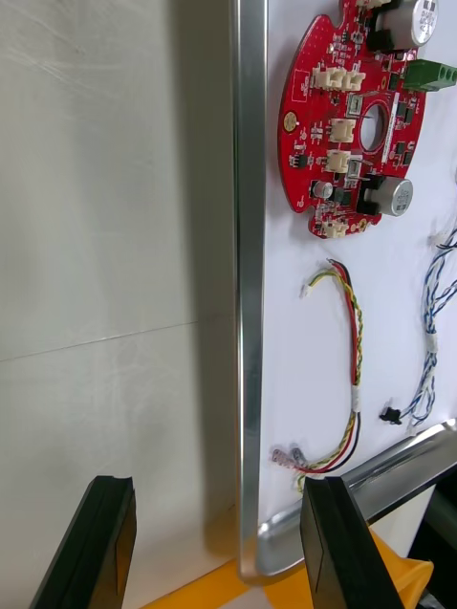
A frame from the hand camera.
In the comparison between the point at (292, 402) and the point at (410, 23), the closer to the camera is the point at (410, 23).
The point at (293, 459) sits deeper in the scene than the point at (123, 312), by 9 centimeters.
The round red circuit board near (355, 122) has a depth from the camera of 15 centimeters.
